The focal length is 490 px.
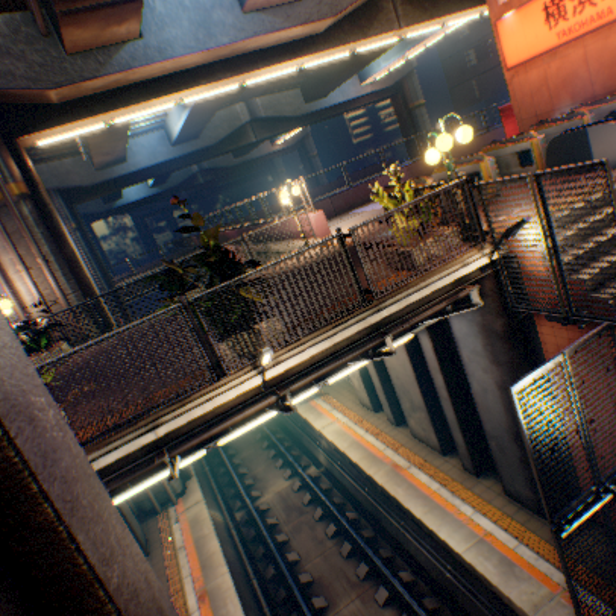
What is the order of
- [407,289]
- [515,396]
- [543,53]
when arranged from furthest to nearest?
[543,53] → [407,289] → [515,396]

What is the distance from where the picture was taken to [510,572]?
367 inches

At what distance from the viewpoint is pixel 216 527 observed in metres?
15.6

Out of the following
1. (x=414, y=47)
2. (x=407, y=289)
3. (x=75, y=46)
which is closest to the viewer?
(x=407, y=289)

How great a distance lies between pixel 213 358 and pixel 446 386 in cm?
664

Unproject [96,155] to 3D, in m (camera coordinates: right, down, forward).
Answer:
(-12.31, -8.94, 29.53)

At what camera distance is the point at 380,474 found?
13.9 metres

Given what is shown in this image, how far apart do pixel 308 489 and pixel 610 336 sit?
480 inches

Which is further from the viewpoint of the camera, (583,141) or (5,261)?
(5,261)

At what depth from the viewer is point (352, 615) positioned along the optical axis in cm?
1140

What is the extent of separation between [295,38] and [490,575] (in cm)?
1746

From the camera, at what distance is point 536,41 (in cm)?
1496

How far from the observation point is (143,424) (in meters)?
6.64

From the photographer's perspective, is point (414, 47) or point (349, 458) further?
point (414, 47)

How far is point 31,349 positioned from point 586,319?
495 inches

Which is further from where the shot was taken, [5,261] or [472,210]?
[5,261]

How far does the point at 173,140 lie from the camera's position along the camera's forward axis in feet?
113

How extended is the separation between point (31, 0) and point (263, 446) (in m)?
16.5

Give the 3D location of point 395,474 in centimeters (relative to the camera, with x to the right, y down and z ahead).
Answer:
(251, 471, 1360)

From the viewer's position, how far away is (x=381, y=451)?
1489 cm

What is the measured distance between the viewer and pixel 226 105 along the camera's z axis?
122ft

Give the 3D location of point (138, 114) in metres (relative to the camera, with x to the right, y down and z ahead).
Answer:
(-5.73, -6.62, 17.10)

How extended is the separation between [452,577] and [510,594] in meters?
1.96
